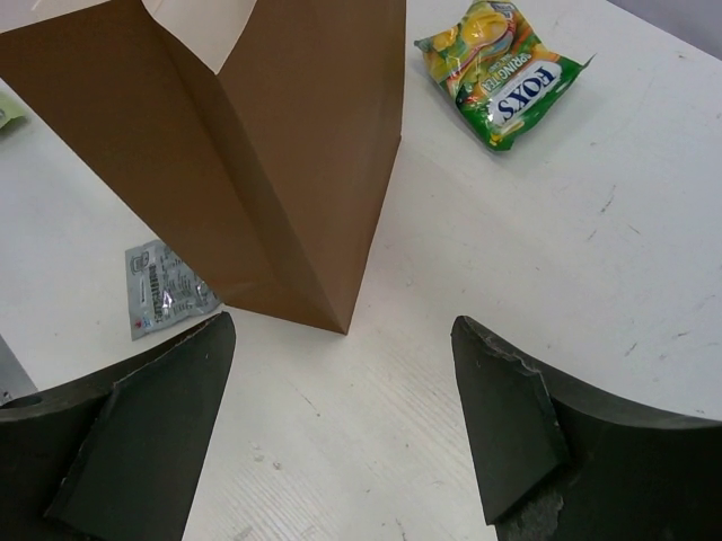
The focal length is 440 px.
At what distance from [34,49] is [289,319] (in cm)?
26.0

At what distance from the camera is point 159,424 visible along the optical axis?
0.096 m

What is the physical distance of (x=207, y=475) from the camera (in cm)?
33.7

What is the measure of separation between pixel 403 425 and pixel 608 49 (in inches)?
17.86

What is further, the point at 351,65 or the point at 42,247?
the point at 42,247

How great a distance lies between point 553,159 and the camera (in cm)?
42.7

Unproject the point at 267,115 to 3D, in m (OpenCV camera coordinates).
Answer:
(-0.033, -0.056, 0.154)

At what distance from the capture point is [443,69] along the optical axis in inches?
16.88

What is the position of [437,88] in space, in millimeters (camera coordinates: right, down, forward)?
(80, -201, 467)

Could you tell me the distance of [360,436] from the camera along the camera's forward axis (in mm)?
342

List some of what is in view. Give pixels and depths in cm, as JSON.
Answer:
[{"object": "yellow-green packet", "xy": [503, 73], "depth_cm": 42.7}]

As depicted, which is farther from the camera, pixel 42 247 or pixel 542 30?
pixel 542 30

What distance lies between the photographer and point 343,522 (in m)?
0.321

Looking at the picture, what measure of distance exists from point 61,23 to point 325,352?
27.7cm

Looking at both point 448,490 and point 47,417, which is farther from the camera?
point 448,490

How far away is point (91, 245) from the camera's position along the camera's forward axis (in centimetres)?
41.8

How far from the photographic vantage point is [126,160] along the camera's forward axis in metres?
0.195

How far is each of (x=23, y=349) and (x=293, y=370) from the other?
0.242m
